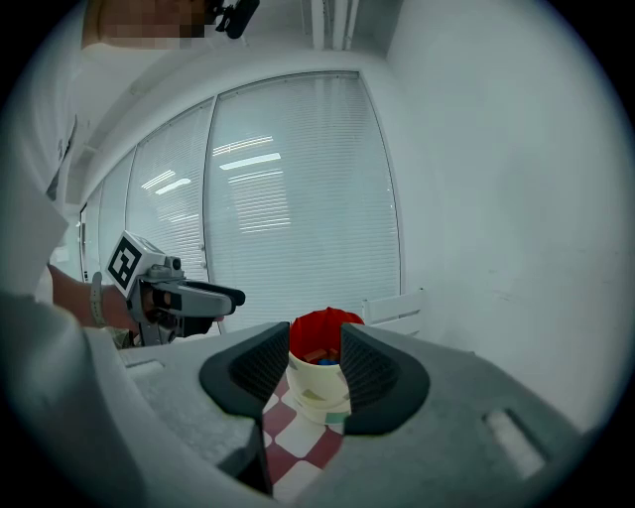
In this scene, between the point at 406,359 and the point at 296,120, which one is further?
the point at 296,120

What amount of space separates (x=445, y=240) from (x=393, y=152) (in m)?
0.571

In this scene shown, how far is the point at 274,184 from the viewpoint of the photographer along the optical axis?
0.748 metres

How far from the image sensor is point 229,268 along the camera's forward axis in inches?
30.79

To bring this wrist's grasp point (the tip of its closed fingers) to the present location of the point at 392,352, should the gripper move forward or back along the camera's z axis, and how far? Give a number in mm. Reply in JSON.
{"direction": "back", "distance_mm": 46}

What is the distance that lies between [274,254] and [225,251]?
294mm

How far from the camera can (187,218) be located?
0.752 m

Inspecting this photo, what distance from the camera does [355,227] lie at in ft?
2.445

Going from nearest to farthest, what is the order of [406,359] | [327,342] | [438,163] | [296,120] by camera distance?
[406,359]
[327,342]
[438,163]
[296,120]

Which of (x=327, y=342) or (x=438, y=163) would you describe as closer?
(x=327, y=342)

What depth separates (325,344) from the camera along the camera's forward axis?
1.222 ft

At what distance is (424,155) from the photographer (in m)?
0.676

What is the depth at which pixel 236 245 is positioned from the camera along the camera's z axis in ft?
2.540

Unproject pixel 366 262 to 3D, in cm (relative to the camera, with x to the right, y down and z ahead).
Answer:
(26.0, 5.2, 75.1)

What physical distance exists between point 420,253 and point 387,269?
0.196m

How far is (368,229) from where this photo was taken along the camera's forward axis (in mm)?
742

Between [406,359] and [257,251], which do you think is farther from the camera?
[257,251]

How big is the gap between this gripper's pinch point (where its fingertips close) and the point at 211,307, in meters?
0.118

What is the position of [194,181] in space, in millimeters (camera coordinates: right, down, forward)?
(-762, -450, 739)

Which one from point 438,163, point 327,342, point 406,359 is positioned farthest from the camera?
point 438,163

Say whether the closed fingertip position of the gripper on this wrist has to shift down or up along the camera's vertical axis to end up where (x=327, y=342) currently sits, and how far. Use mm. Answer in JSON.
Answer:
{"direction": "down", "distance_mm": 191}

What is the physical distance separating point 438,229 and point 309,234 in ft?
2.327

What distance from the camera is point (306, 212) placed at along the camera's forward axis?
0.751 metres

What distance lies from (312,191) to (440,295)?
0.916 m

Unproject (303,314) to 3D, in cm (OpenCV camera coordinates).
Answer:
(-7.1, 33.5, 77.9)

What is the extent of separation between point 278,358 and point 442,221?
0.970 m

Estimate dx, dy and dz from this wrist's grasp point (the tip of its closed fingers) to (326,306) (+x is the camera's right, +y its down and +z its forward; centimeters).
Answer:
(6.4, 23.3, 66.5)
